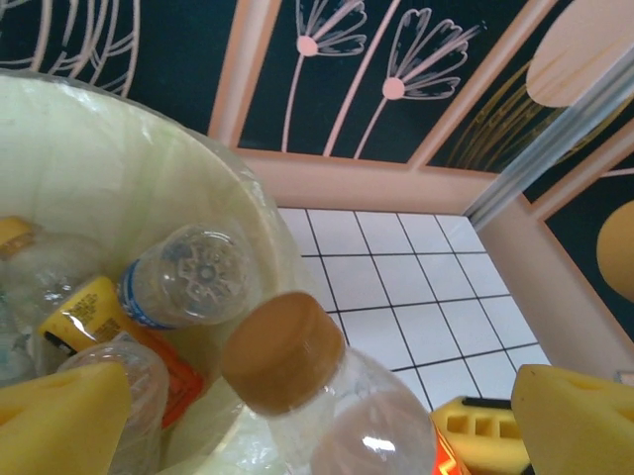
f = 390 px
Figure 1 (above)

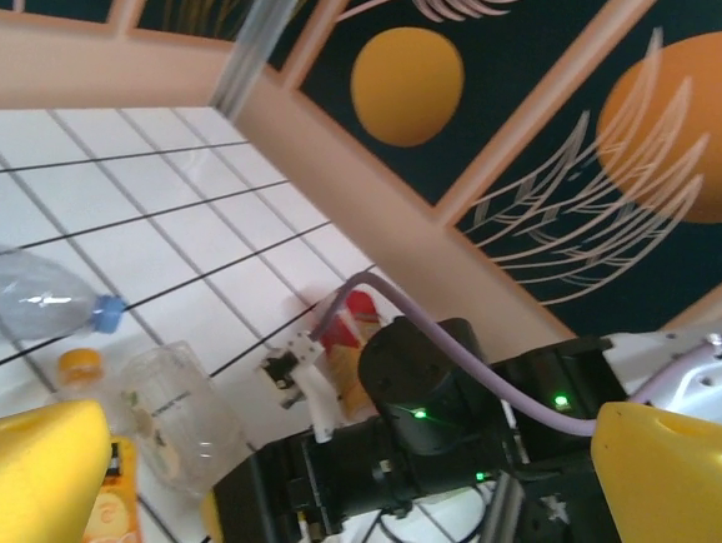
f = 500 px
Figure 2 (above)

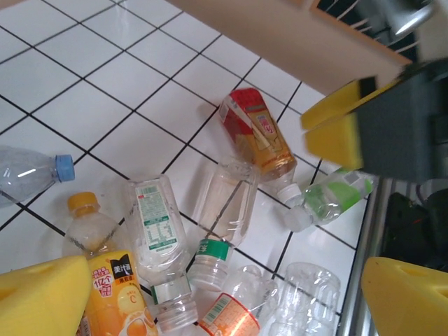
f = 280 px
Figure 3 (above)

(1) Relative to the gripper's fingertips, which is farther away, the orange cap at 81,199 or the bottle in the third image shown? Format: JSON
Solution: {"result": "bottle"}
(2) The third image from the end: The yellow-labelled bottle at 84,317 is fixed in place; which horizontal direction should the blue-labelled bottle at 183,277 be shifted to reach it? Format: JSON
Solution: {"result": "left"}
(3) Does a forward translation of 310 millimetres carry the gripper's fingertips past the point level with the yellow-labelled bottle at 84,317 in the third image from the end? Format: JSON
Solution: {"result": true}
